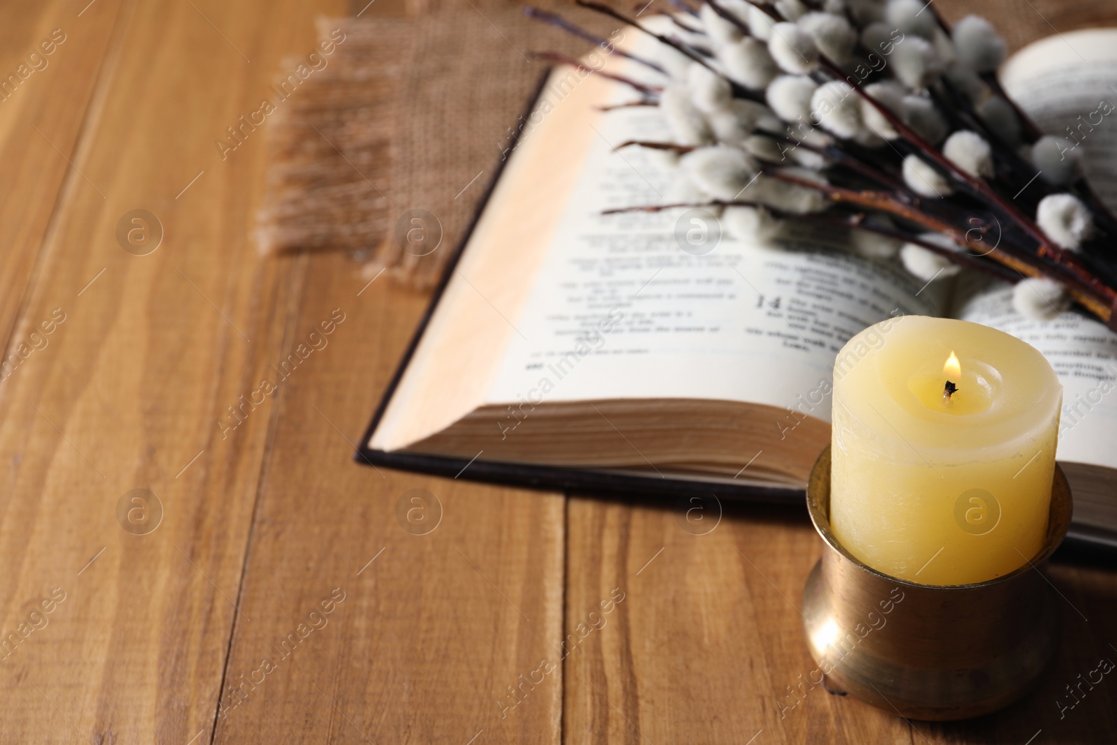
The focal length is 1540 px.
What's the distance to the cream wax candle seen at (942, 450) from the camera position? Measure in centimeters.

34.4 cm

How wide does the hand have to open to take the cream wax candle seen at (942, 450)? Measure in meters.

0.051 m

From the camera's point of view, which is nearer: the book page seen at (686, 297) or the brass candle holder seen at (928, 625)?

The brass candle holder

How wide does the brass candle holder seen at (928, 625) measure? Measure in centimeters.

6.4 cm

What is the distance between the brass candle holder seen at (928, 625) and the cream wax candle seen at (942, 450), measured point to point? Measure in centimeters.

5.2 cm

